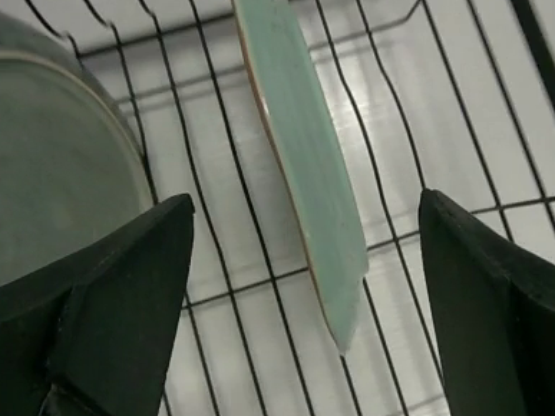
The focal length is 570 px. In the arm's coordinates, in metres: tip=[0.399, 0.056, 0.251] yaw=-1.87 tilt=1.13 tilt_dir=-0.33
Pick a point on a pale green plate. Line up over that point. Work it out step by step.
Pale green plate: pixel (294, 114)
Going straight down, the gripper lands at: (302, 221)
Gap right in the picture ≈ -0.003 m
Gap up in the picture ≈ 0.041 m
Picture right, in the arm's axes = (cos(yaw), sin(yaw)) = (cos(-1.87), sin(-1.87)) = (-0.295, -0.956)
Picture up, in the arm's axes = (-sin(yaw), cos(yaw)) = (0.956, -0.295)
Move = gap right × picture right + gap up × picture up = -0.003 × (-0.295, -0.956) + 0.041 × (0.956, -0.295) = (0.040, -0.009) m
Target = tip + move = (0.399, 0.056) + (0.040, -0.009) = (0.439, 0.047) m
Distance to move = √(0.040² + (-0.009)²) = 0.041 m
Lined up to begin with (within 0.02 m)? 0.041 ≥ 0.02, so no
